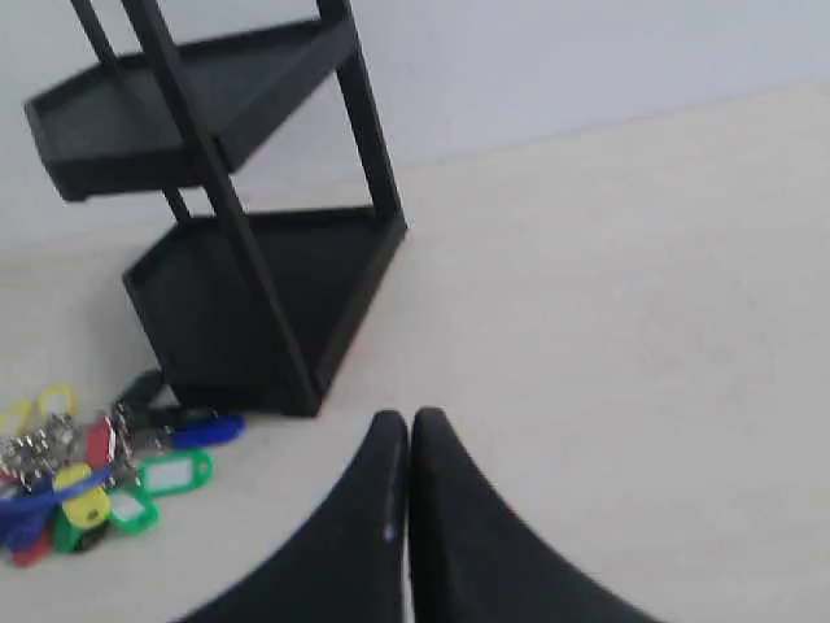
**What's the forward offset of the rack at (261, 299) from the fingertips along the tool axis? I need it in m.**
About 0.241m

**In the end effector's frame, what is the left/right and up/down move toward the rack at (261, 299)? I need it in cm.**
8.4cm to the left; 6.4cm down

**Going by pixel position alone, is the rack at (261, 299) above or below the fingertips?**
Above

